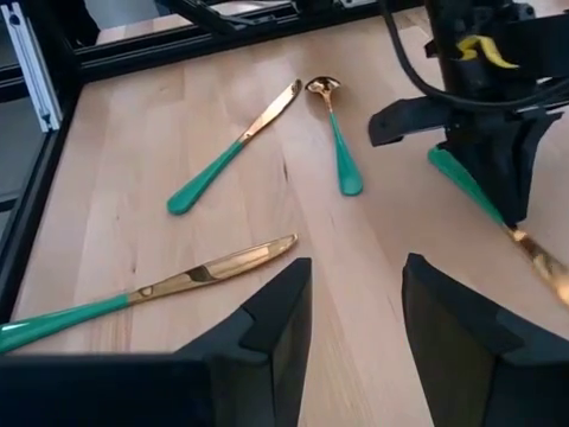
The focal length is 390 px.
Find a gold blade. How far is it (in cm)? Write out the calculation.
Location: (242, 261)
Edges: (128, 300), (293, 245)
Size in pixels = √((293 − 128)² + (300 − 245)²) = 174 px
Actual size ≈ 12.7 cm
Distance from the camera = focal length × actual size / size in pixels = 390 × 12.7 / 174 = 28.5 cm
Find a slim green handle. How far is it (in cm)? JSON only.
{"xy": [14, 333], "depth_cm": 26.8}
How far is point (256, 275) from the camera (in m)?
0.286
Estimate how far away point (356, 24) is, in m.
0.558
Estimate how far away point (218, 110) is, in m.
0.443
